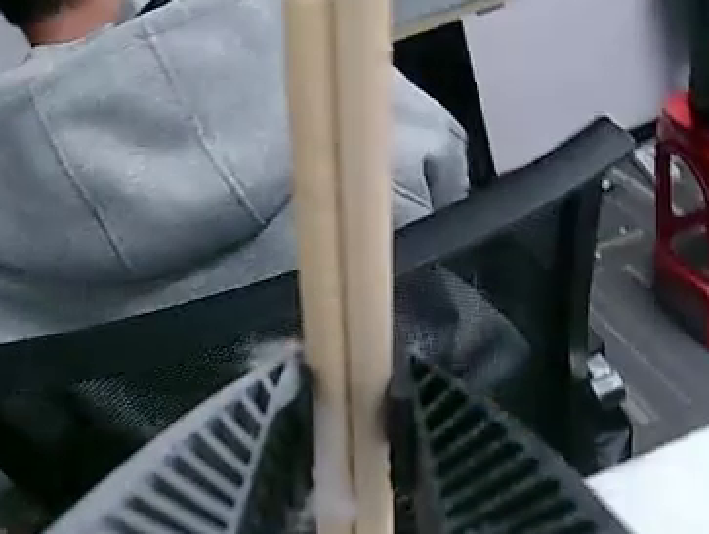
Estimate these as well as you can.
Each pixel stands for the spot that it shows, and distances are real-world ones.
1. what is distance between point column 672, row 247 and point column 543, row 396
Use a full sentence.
The distance of point column 672, row 247 from point column 543, row 396 is about 992 mm.
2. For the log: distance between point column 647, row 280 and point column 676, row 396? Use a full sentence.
distance from point column 647, row 280 to point column 676, row 396 is roughly 288 mm
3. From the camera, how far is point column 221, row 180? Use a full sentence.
Looking through the camera, point column 221, row 180 is about 628 mm away.
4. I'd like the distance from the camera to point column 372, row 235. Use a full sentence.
In this image, the depth of point column 372, row 235 is roughly 121 mm.
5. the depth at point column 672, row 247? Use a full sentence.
The image puts point column 672, row 247 at a depth of 1598 mm.
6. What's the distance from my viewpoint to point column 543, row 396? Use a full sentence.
From where the picture was taken, point column 543, row 396 is about 710 mm away.
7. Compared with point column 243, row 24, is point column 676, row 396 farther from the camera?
Yes.
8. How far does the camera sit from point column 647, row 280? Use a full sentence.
Measured from the camera, point column 647, row 280 is 1616 mm away.
